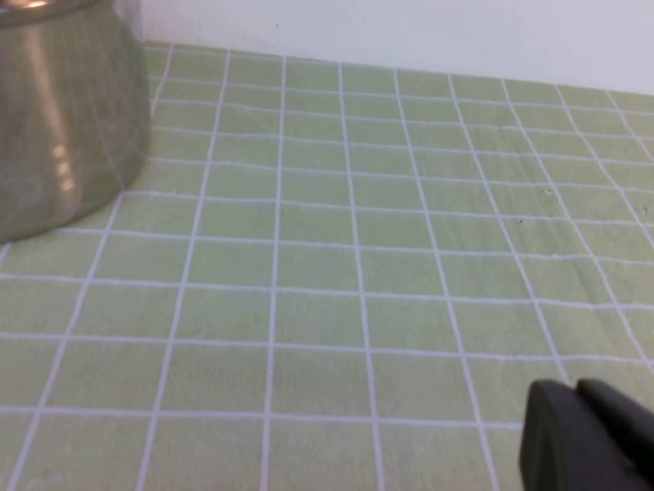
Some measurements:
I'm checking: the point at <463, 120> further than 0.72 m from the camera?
no
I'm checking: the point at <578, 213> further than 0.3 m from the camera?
yes
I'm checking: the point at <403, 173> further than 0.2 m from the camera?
yes
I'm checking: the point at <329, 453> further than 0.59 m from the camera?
no
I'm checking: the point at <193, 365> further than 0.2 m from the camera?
yes
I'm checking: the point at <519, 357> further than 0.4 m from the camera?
no
